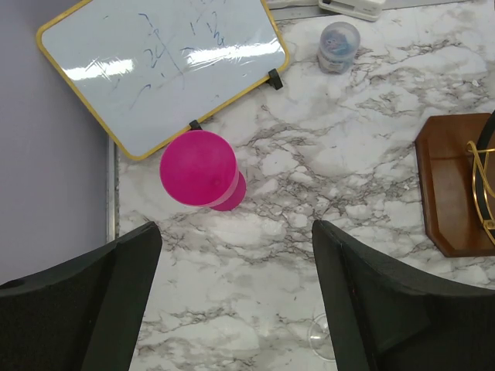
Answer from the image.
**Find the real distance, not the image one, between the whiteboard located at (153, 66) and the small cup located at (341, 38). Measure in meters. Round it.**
About 0.28 meters.

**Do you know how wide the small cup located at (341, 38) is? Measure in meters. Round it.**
About 0.06 meters.

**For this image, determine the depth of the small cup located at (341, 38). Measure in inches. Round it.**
About 18 inches.

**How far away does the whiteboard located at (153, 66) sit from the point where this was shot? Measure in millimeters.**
About 433 millimeters.

